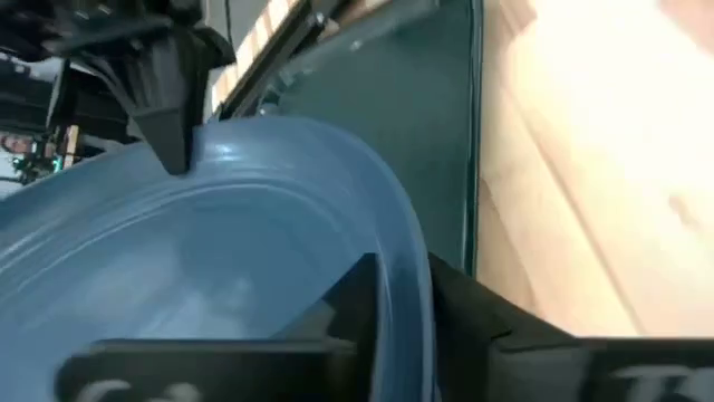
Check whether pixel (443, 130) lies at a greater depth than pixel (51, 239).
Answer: yes
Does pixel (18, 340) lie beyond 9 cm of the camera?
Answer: yes
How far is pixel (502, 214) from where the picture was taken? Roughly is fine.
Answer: From the look of it, pixel (502, 214) is 26 cm from the camera.
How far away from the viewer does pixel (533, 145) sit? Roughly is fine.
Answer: From the viewpoint of this photo, pixel (533, 145) is 25 cm away.
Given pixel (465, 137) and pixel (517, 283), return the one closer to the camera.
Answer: For pixel (465, 137) versus pixel (517, 283), closer to the camera is pixel (517, 283).
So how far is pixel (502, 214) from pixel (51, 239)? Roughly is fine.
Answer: A straight line from pixel (502, 214) to pixel (51, 239) would be 28 cm long.
